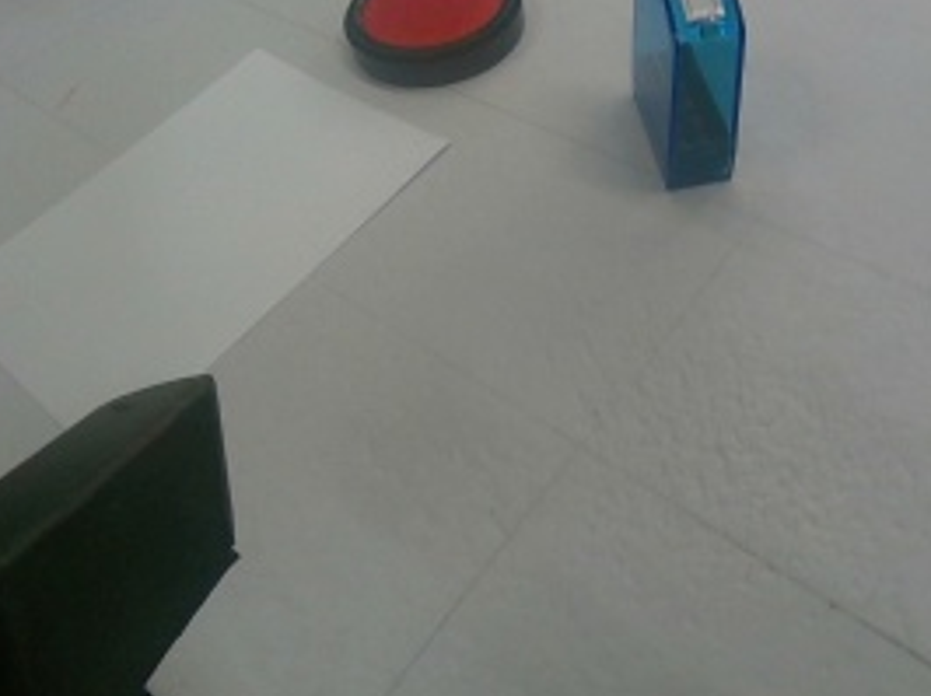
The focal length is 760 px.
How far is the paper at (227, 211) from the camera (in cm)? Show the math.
Physical span ≈ 14.6 cm
Edge pixels: (15, 374), (365, 106)
Span in the image = √((365 − 15)² + (374 − 106)²) = 441 px
Distance from the camera = focal length × physical span ÷ span in the image = 760 × 14.6 ÷ 441 = 25.2 cm
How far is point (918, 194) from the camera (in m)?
0.23
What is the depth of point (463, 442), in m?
0.20
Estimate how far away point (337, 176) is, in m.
0.26
